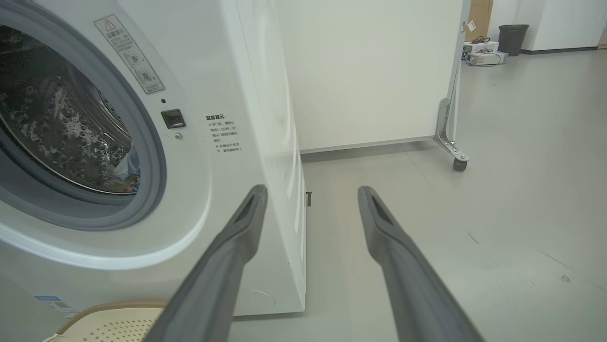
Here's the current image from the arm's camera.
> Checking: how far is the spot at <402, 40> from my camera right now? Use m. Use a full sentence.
Along the camera's viewing axis, the spot at <402, 40> is 0.738 m out.
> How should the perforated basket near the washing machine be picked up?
Grip it firmly by the rim.
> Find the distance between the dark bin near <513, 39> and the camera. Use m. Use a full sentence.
The distance between the lens and the dark bin near <513, 39> is 2.267 m.
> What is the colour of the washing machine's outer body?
White.
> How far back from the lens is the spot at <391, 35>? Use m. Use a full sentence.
In camera coordinates, the spot at <391, 35> has a depth of 0.728 m.
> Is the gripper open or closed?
The gripper is open.
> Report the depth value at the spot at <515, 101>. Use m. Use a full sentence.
From the look of it, the spot at <515, 101> is 1.269 m from the camera.
